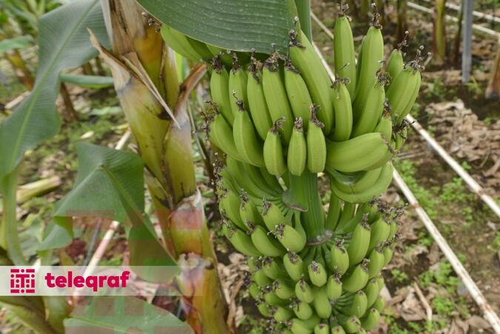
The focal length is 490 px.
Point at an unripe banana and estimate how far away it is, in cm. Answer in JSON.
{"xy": [313, 76], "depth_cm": 66.1}
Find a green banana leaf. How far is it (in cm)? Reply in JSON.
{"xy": [111, 202], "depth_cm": 88.9}
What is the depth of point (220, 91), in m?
0.695
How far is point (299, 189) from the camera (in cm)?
78.8
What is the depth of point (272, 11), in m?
0.593
